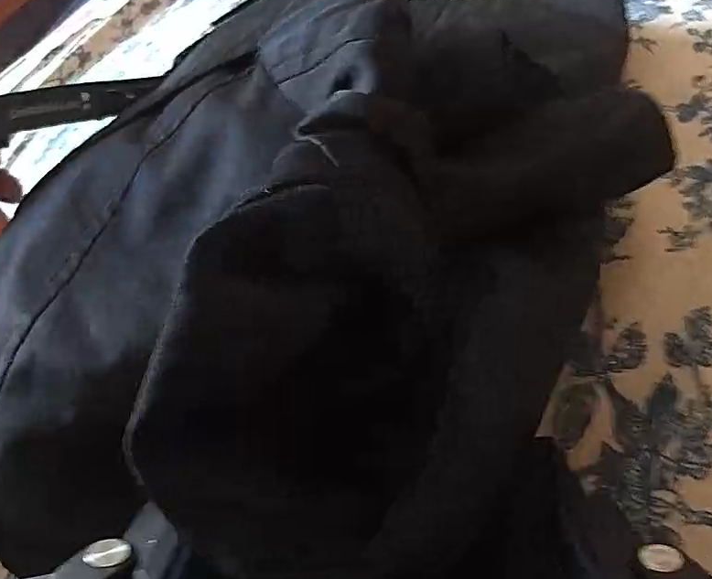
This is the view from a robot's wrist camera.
**Question:** Pixel (280, 536) — depth?
[A] 3.6 cm
[B] 5.5 cm
[C] 13.4 cm
[D] 8.6 cm
**Answer:** [D] 8.6 cm

**Question:** Let me know the depth of pixel (481, 427).
[A] 46.0 cm
[B] 99.8 cm
[C] 21.2 cm
[D] 9.8 cm
**Answer:** [D] 9.8 cm

**Question:** From this vantage point, how far off is pixel (265, 291)?
[A] 8.5 cm
[B] 5.3 cm
**Answer:** [A] 8.5 cm

